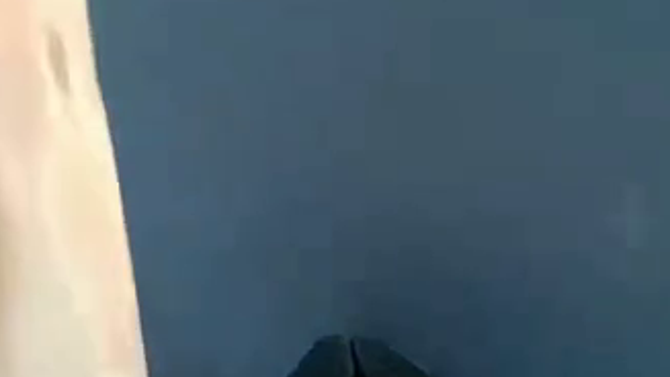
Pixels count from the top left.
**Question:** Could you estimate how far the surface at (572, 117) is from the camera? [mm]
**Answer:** 104 millimetres.

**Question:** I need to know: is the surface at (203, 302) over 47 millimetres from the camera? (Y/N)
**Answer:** Y.

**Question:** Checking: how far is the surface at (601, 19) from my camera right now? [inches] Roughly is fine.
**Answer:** 4 inches.

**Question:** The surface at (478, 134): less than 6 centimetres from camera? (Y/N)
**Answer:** N.

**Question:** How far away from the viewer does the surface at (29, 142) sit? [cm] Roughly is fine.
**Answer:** 12 centimetres.

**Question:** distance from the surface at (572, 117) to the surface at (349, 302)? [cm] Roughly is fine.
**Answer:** 4 centimetres.

